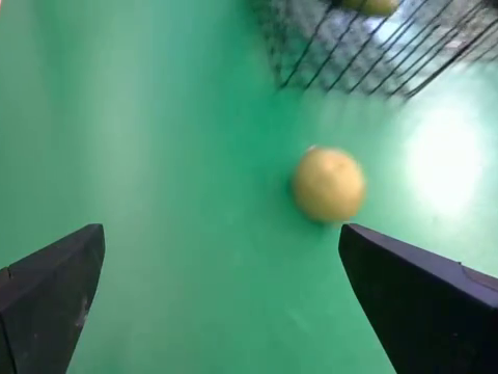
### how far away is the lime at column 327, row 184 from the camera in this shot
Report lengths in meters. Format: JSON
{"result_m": 0.240}

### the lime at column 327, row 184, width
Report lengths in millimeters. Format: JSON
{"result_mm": 52}

